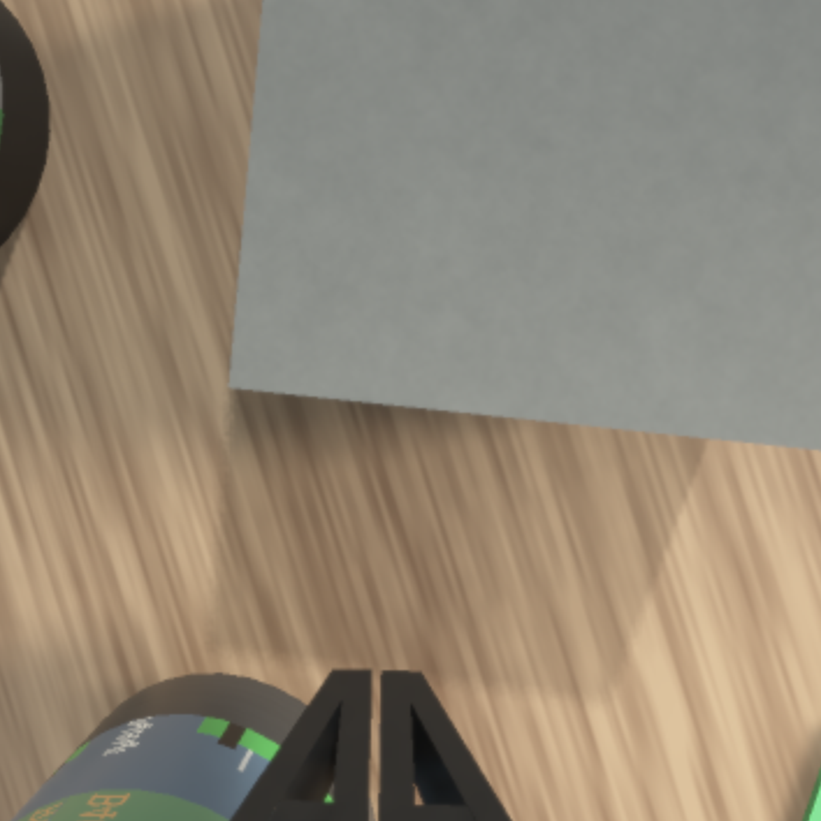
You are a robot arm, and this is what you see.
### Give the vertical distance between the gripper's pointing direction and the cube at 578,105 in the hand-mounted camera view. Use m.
up 0.06 metres

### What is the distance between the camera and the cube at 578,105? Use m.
0.09 metres

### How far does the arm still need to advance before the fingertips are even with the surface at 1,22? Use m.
0.03 metres

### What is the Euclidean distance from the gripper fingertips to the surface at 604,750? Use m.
0.04 metres

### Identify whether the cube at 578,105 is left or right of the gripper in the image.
right

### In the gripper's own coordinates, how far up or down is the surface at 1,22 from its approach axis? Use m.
up 0.08 metres

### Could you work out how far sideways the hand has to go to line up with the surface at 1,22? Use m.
left 0.05 metres

